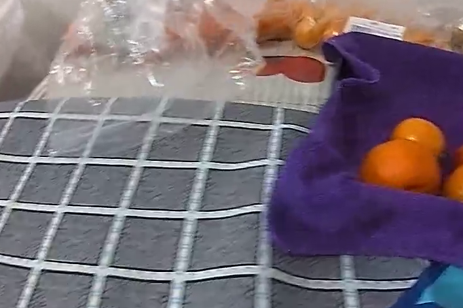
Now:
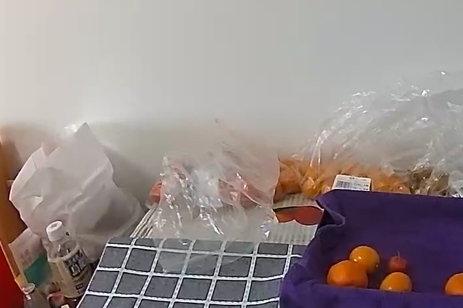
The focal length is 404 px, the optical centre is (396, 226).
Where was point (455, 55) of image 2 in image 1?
out of view
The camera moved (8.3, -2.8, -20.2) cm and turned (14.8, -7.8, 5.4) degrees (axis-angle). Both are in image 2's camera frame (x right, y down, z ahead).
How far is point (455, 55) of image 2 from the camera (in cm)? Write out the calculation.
Match in image 1: out of view, so can't triangulate
Depth by eye ≈ 61.6 cm
